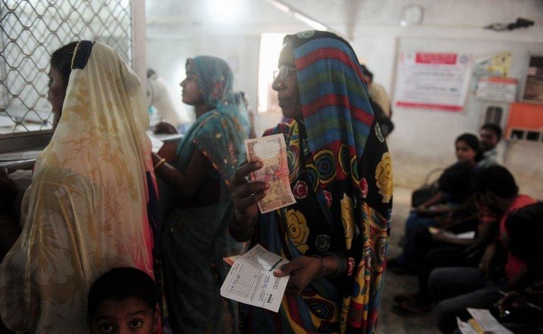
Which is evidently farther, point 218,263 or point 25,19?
point 218,263

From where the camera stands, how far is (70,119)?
120 cm

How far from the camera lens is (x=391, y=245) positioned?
13.7 ft

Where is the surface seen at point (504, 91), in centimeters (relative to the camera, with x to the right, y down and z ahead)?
(337, -109, 539)

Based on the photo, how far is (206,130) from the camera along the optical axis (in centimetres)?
196

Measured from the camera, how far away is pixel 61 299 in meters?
1.20

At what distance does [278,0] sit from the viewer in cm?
288

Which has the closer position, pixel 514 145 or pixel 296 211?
pixel 296 211

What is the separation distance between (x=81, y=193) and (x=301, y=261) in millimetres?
719

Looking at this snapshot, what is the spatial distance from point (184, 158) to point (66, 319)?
954mm

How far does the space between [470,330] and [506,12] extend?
497cm

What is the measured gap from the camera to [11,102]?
1529 mm

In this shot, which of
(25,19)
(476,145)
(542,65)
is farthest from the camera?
(542,65)

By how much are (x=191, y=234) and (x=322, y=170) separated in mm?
1039

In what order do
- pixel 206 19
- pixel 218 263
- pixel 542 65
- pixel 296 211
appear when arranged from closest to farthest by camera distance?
pixel 296 211 → pixel 218 263 → pixel 542 65 → pixel 206 19

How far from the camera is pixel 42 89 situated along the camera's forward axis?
1.72m

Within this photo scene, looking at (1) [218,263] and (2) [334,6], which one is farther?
(2) [334,6]

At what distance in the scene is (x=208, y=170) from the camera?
1.96m

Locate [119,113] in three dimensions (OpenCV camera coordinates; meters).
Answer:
(-0.55, -0.19, 1.35)

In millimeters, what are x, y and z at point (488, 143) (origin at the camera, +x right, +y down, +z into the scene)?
(2334, -255, 4023)

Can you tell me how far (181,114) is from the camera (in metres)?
4.55

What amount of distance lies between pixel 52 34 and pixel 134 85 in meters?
0.53

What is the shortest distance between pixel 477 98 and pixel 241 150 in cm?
487
